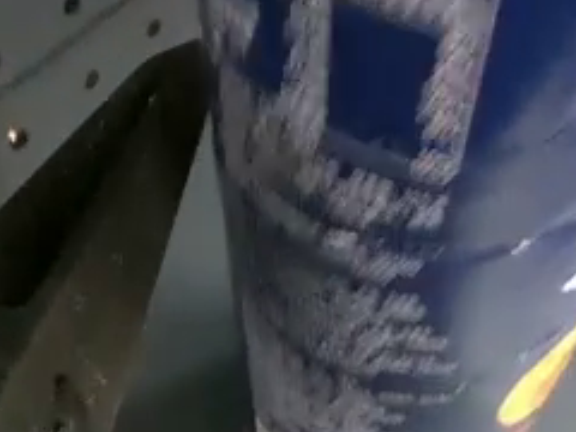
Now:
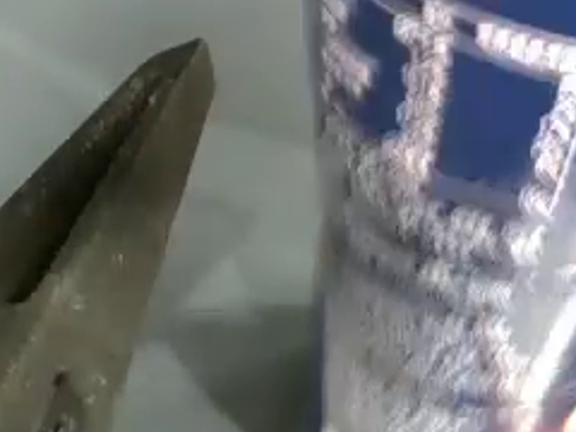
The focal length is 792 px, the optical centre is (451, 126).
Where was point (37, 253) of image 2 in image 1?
on the gripper
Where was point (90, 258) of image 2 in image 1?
on the gripper
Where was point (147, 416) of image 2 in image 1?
out of view
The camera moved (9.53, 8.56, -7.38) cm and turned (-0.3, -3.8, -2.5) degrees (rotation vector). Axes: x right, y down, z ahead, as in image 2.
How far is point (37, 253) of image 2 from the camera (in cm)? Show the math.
In image 1: it moves with the camera, so can't triangulate
Depth by eye ≈ 8.5 cm
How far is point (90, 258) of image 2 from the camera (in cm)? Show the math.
In image 1: it moves with the camera, so can't triangulate
Depth by eye ≈ 8.6 cm
